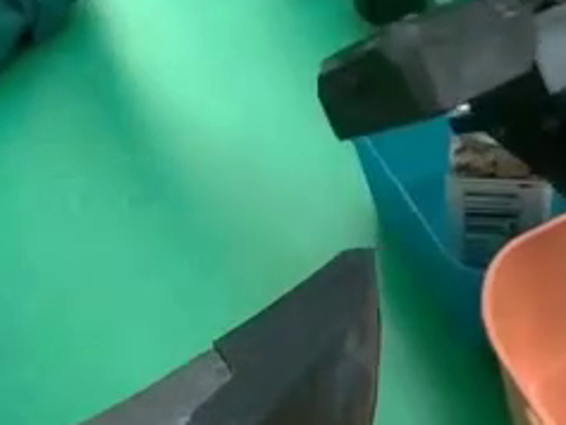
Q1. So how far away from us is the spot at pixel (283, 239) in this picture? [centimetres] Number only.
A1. 39.9

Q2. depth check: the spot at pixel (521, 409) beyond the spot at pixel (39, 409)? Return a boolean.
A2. false

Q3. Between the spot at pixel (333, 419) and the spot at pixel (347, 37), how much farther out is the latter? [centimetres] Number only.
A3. 41.7

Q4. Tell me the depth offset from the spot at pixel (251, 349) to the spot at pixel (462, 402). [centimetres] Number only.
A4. 24.2

